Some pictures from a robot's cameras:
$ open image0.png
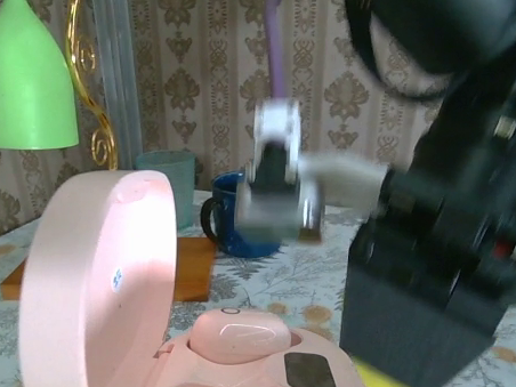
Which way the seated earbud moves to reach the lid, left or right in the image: left.
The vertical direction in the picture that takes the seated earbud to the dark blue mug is up.
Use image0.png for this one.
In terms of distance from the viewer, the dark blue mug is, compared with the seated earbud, farther.
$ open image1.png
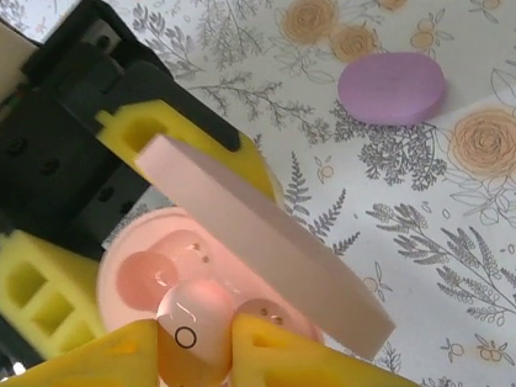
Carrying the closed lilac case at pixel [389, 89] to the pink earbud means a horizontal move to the left in the frame.
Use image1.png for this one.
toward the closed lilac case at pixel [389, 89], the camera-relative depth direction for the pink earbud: farther
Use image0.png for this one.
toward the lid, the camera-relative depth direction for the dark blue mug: closer
